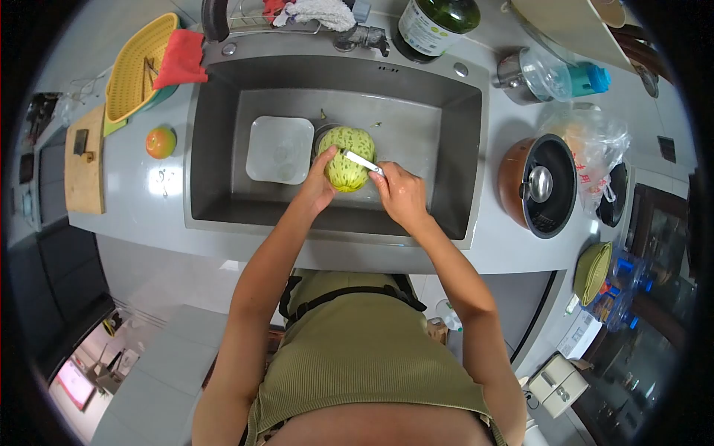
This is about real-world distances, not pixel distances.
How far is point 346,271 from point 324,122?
405 millimetres

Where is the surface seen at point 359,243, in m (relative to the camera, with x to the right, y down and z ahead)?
(0.008, 0.035, 0.443)

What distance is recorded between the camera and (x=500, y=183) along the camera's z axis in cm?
43.3

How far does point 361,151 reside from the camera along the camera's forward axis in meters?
0.385

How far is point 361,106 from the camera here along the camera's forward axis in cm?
58.0

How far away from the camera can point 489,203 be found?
0.455 meters

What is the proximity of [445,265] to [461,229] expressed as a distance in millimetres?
171

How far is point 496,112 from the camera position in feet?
1.328

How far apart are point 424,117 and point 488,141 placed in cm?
23.1

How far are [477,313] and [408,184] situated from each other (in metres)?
0.241

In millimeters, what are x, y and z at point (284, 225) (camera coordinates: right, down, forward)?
(-117, 1, 365)

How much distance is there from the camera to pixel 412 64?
374 mm

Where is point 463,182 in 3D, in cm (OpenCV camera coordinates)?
(25.7, -10.2, 49.4)

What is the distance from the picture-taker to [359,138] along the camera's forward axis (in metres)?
0.390

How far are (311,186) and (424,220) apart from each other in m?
0.201

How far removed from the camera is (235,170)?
579 mm

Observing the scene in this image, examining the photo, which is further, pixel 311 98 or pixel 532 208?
pixel 311 98

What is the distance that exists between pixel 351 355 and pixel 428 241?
0.227 metres

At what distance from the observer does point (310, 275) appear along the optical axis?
481 mm
